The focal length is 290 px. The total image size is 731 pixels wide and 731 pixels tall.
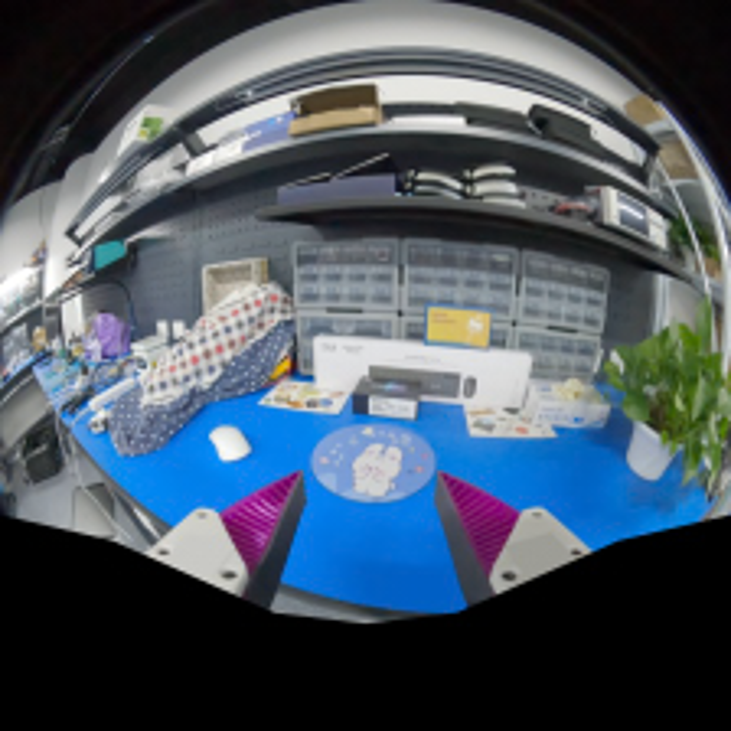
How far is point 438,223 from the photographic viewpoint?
2.424 feet

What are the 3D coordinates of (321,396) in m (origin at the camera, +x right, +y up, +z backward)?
(-0.112, -0.079, -0.704)

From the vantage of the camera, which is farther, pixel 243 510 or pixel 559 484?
pixel 559 484

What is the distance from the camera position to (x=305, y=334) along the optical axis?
77.1cm

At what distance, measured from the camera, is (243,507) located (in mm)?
106

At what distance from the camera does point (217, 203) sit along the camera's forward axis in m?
0.863

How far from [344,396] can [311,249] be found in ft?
1.262

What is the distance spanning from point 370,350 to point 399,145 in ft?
1.850

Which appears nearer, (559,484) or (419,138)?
(559,484)

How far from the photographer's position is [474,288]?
626mm

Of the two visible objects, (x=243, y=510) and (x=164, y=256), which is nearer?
(x=243, y=510)

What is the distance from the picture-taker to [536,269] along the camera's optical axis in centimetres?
56.8

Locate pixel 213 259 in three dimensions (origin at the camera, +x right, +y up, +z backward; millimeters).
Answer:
(-594, 410, -945)

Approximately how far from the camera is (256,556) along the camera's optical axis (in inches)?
2.97

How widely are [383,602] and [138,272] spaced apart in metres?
1.674

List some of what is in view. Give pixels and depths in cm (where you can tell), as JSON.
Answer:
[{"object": "round pale mat", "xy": [373, 465], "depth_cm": 46.1}, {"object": "green plant", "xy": [680, 399]}, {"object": "patterned bag", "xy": [203, 344], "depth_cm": 62.3}, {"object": "white mouse", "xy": [230, 442], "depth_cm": 46.5}, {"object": "blue table", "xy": [556, 474], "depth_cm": 40.1}]

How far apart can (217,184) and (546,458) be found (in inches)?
50.51

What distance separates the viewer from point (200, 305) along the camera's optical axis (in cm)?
102.8
